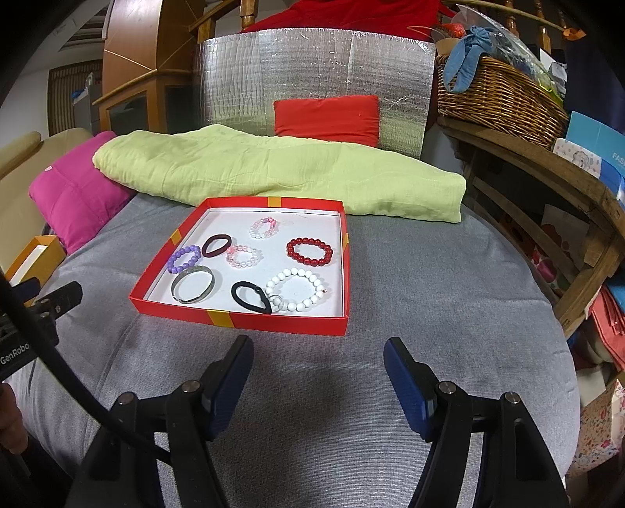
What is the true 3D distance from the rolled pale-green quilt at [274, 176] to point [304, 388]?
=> 38.2 centimetres
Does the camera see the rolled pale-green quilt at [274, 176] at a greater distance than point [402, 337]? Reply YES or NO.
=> YES
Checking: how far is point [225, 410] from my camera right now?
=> 7.0 centimetres
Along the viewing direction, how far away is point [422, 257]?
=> 35.9 centimetres
